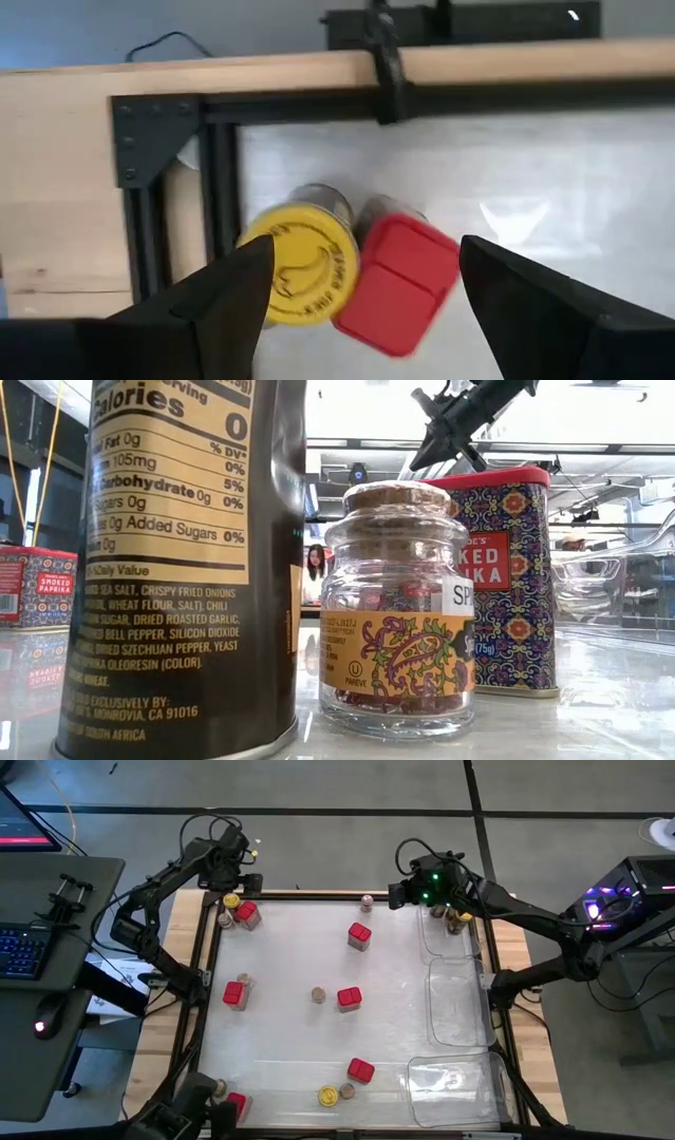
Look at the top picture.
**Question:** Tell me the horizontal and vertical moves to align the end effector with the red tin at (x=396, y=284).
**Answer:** 1.7 centimeters right; 4.3 centimeters down

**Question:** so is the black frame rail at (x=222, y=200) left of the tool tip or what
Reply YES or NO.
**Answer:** YES

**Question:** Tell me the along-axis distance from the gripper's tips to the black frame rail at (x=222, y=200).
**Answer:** 12.2 centimeters

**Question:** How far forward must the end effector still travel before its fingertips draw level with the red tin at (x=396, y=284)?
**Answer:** 4.4 centimeters

